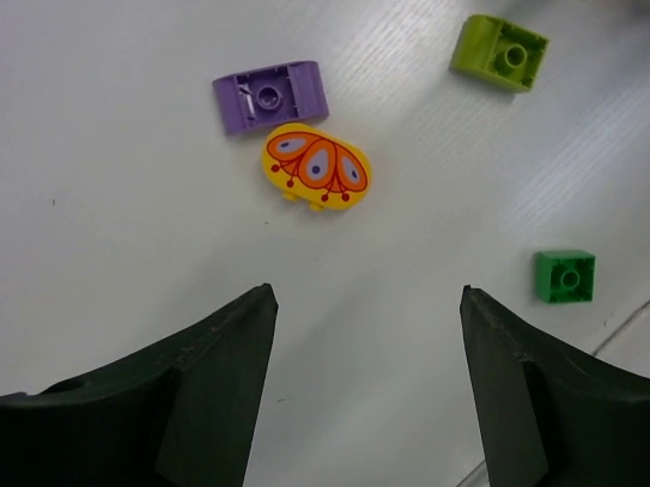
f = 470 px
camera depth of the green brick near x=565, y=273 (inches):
12
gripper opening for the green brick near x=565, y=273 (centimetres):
4
